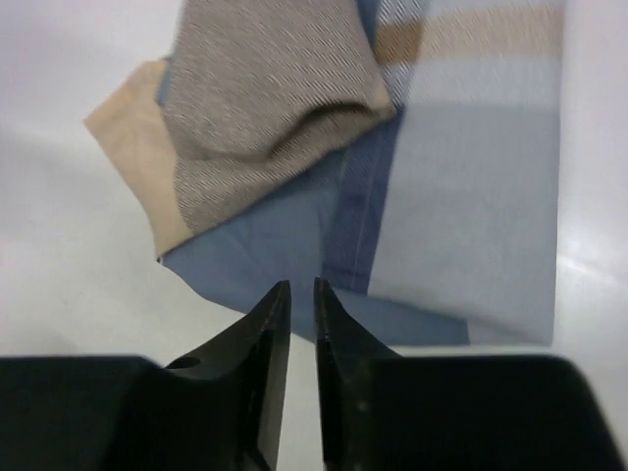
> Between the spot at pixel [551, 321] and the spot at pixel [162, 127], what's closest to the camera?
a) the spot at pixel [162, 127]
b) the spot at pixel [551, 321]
b)
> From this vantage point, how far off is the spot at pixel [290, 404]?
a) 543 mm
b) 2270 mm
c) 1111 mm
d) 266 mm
d)
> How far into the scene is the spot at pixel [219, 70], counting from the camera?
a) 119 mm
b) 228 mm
b)
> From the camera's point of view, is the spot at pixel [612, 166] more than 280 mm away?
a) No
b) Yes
a)
